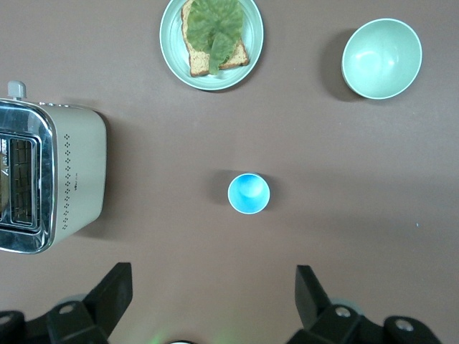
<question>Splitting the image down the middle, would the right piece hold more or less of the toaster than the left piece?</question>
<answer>less</answer>
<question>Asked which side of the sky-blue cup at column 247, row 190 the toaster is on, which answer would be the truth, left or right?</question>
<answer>left</answer>
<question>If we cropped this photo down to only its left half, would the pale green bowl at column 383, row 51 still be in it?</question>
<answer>no</answer>
